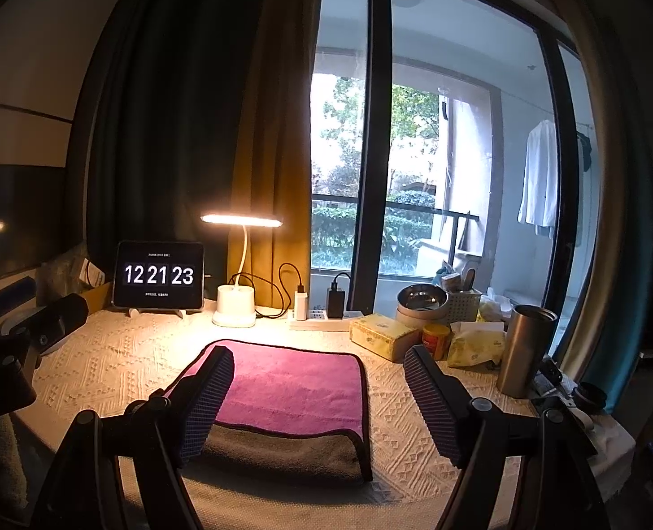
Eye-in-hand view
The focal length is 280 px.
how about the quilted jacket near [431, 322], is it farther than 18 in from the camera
I can't see the quilted jacket here.
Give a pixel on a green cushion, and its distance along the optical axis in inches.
I can't see the green cushion here.
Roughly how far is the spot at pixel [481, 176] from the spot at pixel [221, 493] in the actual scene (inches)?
104 in
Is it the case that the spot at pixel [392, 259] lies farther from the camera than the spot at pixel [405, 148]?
yes
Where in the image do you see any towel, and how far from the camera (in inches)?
[292, 398], 15 in
